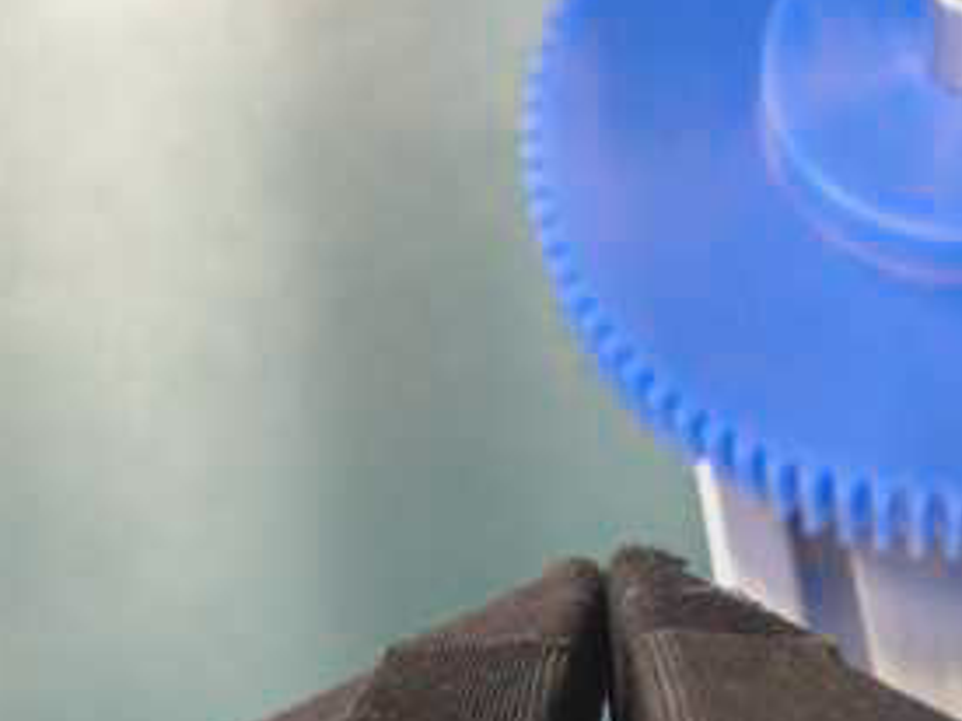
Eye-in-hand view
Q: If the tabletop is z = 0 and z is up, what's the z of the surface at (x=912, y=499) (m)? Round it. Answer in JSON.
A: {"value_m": 0.05}
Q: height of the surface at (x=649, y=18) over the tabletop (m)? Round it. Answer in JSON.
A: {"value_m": 0.05}
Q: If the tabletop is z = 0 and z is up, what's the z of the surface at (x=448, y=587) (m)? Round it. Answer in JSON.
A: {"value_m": 0.00}
